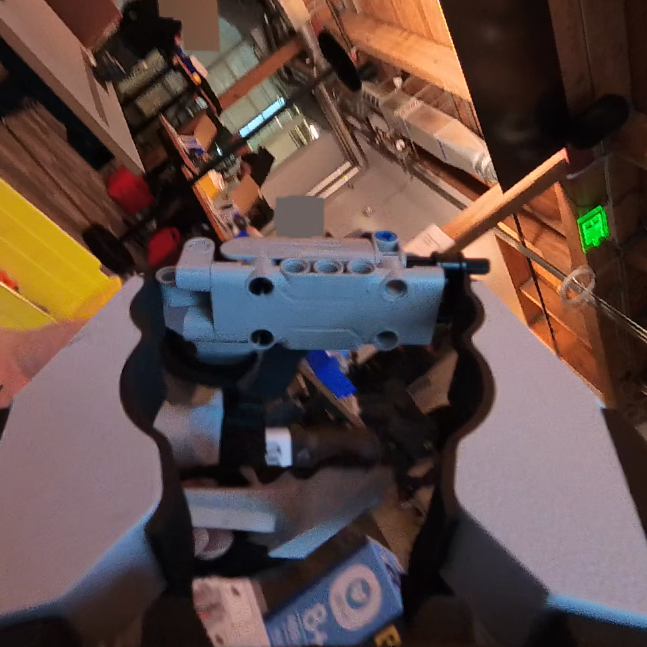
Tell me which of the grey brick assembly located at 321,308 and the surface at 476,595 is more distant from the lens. The grey brick assembly located at 321,308
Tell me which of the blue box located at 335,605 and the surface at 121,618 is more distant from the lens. The blue box located at 335,605
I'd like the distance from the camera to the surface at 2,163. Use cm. 293.6 cm
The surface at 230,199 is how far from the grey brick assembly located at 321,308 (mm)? 3821 mm
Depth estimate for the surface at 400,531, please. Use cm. 192.7 cm
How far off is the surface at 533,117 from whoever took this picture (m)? 3.423 m
